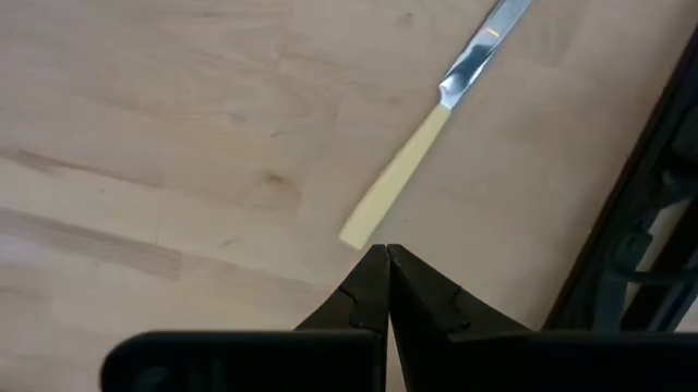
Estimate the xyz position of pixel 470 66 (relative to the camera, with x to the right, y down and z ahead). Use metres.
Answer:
(0.076, -0.082, 0.221)

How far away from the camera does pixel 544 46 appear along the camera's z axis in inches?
8.48

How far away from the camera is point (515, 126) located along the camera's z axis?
9.08 inches

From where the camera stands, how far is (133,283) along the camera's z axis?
0.281m

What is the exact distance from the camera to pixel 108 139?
0.247 meters

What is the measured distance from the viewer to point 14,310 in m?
0.293

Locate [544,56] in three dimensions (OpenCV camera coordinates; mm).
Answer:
(121, -88, 217)

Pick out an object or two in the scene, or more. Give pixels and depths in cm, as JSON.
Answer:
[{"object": "pale-yellow-handled knife", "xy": [436, 125], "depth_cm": 22.9}]

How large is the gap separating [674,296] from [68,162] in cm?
44.0

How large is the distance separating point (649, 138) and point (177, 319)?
1.210 feet

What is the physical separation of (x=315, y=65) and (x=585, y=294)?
24.4 cm

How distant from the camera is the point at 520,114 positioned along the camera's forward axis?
0.228 metres

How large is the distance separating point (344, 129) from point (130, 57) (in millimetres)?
149

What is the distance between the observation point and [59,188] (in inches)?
10.21

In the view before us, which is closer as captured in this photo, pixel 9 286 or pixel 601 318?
pixel 601 318

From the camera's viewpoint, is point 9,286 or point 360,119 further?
point 9,286

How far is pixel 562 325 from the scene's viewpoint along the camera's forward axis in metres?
0.257

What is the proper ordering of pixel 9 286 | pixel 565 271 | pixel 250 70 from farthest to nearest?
pixel 9 286
pixel 565 271
pixel 250 70
